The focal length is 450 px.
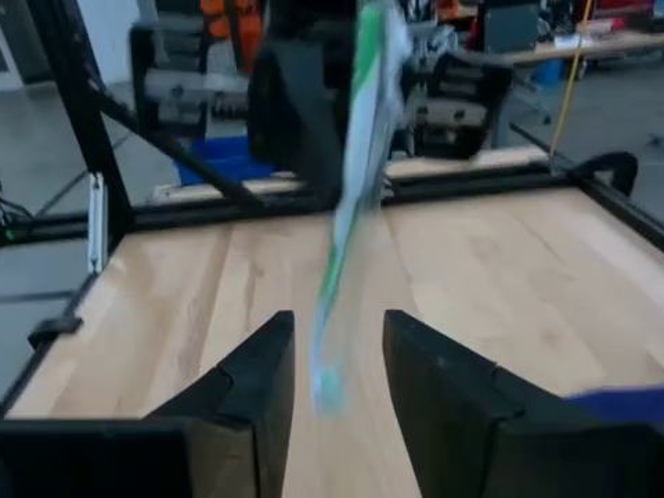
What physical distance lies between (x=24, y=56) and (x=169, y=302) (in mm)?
6161

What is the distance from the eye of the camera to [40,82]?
525.7 centimetres

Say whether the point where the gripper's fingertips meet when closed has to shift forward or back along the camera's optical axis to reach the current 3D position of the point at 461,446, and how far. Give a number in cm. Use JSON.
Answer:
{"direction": "back", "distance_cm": 4.2}

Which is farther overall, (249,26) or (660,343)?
(249,26)

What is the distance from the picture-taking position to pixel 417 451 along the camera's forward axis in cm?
8.5

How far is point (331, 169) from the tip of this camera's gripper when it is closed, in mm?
83

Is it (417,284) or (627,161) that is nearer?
(417,284)

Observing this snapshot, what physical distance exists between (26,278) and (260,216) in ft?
7.172

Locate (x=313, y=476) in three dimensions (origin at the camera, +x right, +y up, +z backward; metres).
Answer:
(-0.015, -0.174, -0.339)

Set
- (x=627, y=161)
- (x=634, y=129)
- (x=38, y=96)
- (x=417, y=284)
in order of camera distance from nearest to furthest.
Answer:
(x=417, y=284) → (x=627, y=161) → (x=634, y=129) → (x=38, y=96)

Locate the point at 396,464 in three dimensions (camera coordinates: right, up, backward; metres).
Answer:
(0.048, -0.165, -0.345)

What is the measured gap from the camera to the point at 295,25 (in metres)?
0.230

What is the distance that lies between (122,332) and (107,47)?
536.9 cm

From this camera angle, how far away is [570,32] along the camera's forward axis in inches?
88.62

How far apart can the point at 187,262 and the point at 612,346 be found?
19.92 inches

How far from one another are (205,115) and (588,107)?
4.222 meters

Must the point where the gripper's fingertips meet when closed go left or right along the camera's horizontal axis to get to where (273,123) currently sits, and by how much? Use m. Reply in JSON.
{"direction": "left", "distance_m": 0.029}

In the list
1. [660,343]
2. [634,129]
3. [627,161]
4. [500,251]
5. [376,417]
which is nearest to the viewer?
[376,417]

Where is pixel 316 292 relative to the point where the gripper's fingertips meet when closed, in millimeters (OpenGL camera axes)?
(-22, -34, -428)

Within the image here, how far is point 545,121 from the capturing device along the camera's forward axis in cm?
336.4

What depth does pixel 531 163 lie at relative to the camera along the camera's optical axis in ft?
2.512

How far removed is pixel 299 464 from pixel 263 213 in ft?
1.422

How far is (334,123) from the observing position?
185 mm

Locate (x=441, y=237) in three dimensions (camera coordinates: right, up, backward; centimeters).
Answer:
(14.8, 1.6, -62.4)

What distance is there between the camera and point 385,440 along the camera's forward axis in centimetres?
36.2

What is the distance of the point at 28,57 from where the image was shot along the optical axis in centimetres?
503.5

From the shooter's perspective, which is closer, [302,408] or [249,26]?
[302,408]
